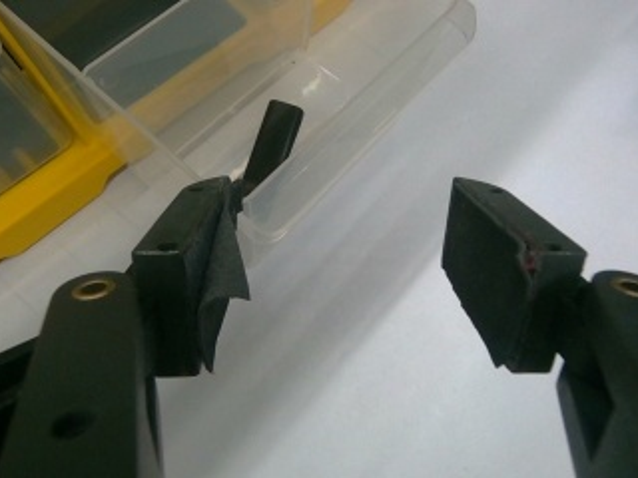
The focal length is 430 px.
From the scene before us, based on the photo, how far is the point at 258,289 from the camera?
21.6 cm

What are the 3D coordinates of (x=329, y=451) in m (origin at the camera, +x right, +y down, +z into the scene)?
(0.005, 0.095, 0.194)

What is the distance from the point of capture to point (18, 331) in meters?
0.199

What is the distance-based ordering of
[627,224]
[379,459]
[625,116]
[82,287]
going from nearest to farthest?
1. [82,287]
2. [379,459]
3. [627,224]
4. [625,116]

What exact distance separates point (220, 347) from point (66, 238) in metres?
0.096

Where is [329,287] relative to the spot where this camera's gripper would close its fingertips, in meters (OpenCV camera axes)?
(0.001, 0.029, 0.112)

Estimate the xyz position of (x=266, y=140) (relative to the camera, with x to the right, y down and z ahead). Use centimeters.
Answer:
(-2.5, -4.8, 20.9)

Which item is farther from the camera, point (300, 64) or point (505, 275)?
point (300, 64)

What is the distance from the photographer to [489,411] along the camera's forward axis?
0.206 m

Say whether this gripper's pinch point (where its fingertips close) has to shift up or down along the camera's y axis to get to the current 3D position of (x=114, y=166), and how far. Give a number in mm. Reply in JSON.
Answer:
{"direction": "up", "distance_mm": 32}

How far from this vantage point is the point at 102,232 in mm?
219

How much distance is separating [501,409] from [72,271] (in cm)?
21.8

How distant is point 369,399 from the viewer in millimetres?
203

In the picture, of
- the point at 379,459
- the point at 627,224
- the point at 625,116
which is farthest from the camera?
the point at 625,116

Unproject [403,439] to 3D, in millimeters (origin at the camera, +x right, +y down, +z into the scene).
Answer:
(39, 92, 198)

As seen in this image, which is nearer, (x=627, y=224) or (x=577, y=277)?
(x=577, y=277)

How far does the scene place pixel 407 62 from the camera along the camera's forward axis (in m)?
0.145

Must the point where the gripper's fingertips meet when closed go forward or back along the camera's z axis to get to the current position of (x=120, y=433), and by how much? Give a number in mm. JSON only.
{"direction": "back", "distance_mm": 58}

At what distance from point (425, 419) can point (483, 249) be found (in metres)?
0.135

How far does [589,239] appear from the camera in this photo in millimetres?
242

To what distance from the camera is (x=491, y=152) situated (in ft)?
0.843

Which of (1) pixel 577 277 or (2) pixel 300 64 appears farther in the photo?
(2) pixel 300 64

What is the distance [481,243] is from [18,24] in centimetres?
15.0

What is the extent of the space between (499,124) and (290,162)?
185 millimetres

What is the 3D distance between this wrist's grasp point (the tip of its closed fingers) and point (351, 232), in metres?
0.125

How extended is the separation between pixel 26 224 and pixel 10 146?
3.6 cm

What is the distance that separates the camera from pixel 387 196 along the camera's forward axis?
241mm
